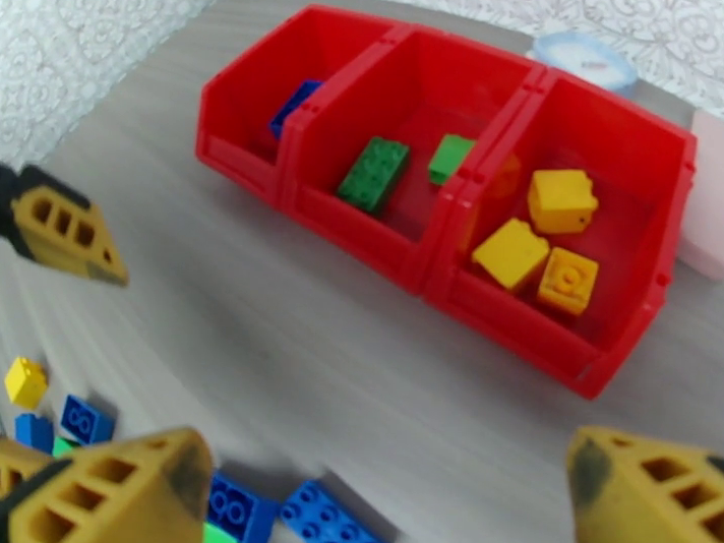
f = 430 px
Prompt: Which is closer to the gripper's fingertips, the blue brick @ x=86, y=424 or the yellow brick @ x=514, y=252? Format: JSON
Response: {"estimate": "yellow brick"}

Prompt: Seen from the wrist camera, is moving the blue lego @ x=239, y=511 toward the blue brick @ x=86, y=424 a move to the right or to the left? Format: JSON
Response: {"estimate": "left"}

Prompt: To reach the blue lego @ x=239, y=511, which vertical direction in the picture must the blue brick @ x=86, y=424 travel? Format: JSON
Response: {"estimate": "down"}

